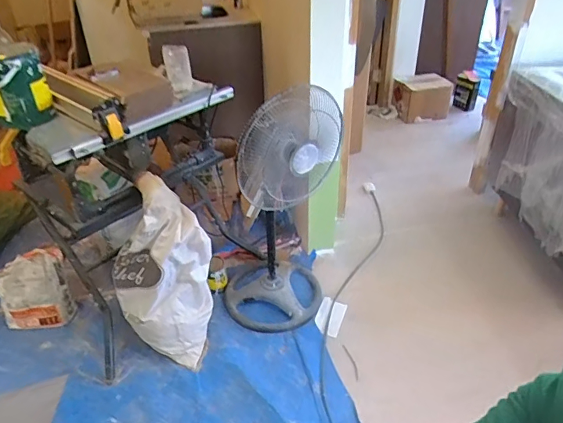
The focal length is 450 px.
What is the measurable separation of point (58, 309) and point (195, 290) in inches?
25.60

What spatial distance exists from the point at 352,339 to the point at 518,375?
2.236 feet

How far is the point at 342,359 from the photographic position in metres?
1.72

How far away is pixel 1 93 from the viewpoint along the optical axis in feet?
4.36

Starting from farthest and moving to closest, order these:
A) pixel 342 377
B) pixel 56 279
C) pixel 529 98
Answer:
pixel 529 98 → pixel 56 279 → pixel 342 377

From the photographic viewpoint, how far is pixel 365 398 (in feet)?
5.13

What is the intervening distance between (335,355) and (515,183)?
1.30 meters

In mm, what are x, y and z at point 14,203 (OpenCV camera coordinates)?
(-1478, -43, 2491)

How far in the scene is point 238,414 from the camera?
1512mm

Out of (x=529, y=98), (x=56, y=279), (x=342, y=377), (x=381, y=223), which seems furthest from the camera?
(x=529, y=98)

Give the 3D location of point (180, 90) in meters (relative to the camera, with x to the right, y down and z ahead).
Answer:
(-0.368, -0.440, 1.647)

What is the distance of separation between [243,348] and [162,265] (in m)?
0.46

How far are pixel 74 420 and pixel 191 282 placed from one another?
0.61m

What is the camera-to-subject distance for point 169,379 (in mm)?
1677

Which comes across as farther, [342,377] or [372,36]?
[372,36]

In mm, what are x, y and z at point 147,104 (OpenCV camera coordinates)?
(-452, -360, 1513)

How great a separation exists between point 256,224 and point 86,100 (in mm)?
1210

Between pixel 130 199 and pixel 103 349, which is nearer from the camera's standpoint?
pixel 130 199

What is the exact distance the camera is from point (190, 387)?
1625 mm

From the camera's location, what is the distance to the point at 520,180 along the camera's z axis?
2226 millimetres

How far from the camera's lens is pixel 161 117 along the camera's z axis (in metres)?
1.53

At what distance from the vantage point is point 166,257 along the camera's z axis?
5.272ft

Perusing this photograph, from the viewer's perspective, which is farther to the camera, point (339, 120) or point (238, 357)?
point (238, 357)
